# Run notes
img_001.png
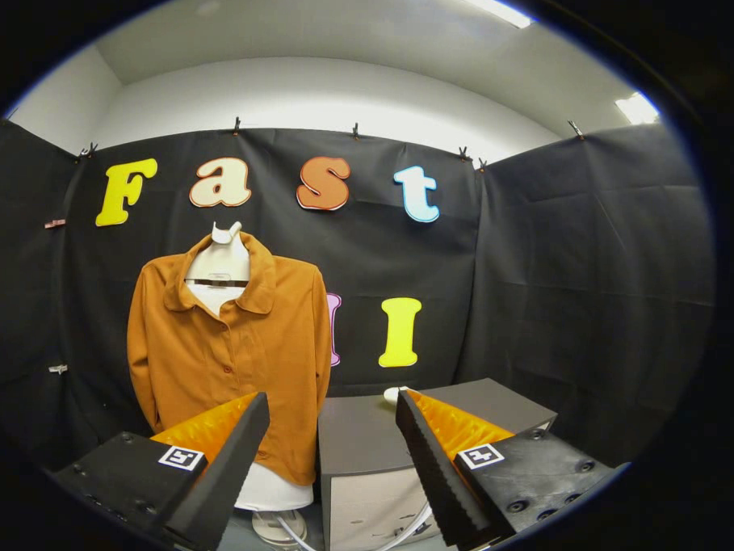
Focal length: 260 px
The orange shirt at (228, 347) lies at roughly 426 mm from the camera.
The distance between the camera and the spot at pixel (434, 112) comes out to 1159 mm.
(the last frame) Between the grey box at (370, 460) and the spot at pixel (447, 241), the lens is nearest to the grey box at (370, 460).
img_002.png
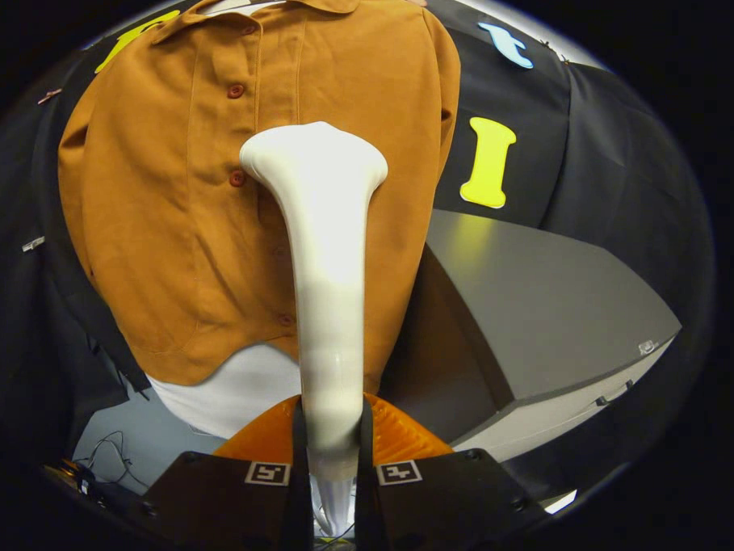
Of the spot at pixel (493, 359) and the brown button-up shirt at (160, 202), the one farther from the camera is the brown button-up shirt at (160, 202).
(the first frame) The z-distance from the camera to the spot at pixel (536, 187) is 889 mm.
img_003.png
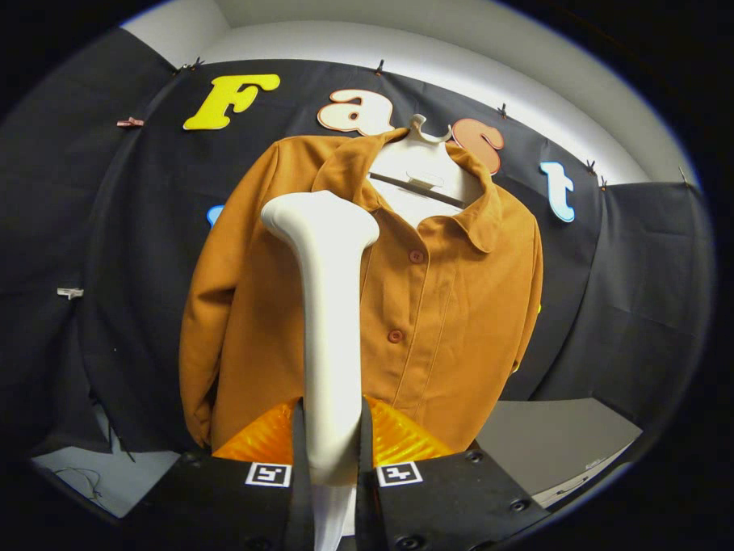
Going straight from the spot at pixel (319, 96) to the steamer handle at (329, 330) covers 896 mm.
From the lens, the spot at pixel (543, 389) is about 806 mm away.
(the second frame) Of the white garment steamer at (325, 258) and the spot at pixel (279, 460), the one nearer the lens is the spot at pixel (279, 460).
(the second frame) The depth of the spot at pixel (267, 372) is 270 mm.
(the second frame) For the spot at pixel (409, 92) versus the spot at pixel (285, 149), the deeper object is the spot at pixel (409, 92).
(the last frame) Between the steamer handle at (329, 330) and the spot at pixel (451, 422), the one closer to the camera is the steamer handle at (329, 330).
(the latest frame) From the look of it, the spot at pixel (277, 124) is 643 mm from the camera.
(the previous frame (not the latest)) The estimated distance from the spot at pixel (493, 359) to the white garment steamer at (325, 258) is 101 mm.
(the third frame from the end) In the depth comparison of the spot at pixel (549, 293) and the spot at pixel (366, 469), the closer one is the spot at pixel (366, 469).
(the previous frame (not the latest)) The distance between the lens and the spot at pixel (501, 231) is 324 mm.
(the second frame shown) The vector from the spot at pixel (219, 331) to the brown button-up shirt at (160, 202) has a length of 165 mm.
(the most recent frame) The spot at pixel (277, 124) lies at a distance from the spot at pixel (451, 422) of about 905 mm.
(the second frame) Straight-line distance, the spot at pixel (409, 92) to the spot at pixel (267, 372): 355 mm.
